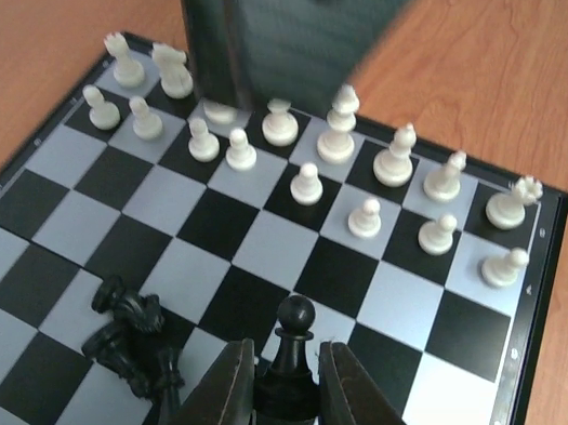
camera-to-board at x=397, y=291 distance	7.6 inches
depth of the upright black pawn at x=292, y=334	3.5 inches
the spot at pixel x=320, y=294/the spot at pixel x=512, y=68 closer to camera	the spot at pixel x=320, y=294
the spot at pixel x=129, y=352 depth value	6.9 inches
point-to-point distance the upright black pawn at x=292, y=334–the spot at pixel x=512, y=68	10.5 inches
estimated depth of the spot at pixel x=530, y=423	7.2 inches
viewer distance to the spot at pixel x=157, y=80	9.9 inches
